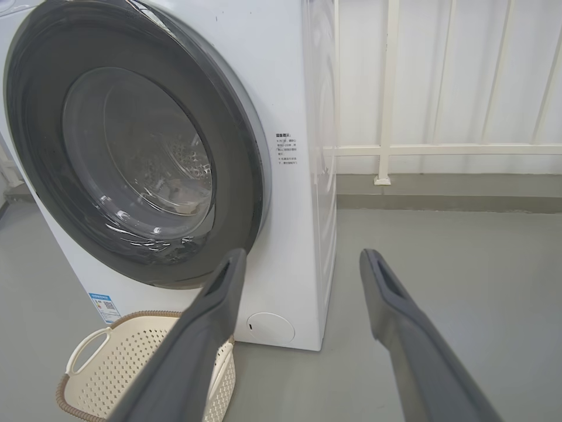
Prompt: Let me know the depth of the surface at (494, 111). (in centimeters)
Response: The surface at (494, 111) sits about 104 cm away.

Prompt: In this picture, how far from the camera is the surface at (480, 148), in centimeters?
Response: I'd say 110 cm.

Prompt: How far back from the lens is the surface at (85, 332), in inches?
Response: I'd estimate 30 in.

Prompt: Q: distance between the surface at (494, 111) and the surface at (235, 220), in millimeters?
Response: I'd say 1142 mm.

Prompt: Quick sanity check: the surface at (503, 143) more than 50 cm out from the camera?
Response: Yes.

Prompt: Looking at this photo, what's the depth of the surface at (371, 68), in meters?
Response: Approximately 1.06 m.

